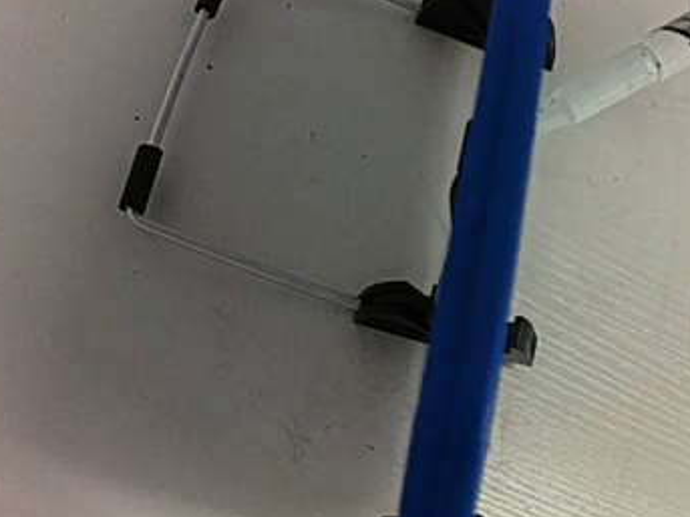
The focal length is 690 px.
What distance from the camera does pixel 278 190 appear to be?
11.30 inches

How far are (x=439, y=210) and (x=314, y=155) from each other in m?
0.060

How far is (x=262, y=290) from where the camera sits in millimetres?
272

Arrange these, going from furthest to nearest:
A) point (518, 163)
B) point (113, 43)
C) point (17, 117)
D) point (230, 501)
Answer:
1. point (113, 43)
2. point (17, 117)
3. point (230, 501)
4. point (518, 163)

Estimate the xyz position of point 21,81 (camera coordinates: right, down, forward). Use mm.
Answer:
(-146, -74, 276)

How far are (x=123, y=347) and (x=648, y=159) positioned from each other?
10.81 inches

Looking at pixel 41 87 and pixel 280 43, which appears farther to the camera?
pixel 280 43

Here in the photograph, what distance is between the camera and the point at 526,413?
0.278m

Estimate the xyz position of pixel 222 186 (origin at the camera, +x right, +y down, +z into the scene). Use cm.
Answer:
(-5.1, -2.9, 28.2)

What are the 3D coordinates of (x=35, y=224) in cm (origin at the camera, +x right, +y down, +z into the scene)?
(-12.6, -1.1, 26.0)

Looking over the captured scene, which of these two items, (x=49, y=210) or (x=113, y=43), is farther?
(x=113, y=43)

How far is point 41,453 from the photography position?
0.234m

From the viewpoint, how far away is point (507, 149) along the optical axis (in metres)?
0.060

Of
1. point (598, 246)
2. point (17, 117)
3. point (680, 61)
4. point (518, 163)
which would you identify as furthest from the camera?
point (598, 246)

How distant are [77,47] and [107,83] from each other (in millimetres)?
25

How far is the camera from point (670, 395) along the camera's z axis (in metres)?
0.295

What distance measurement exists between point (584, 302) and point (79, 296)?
8.59 inches

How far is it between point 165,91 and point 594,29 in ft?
0.790

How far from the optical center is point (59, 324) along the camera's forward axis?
250mm

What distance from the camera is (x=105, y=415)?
244 millimetres

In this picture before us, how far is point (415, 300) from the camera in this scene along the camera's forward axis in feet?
0.901

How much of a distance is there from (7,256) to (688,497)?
0.316 m

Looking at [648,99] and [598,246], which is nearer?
[598,246]
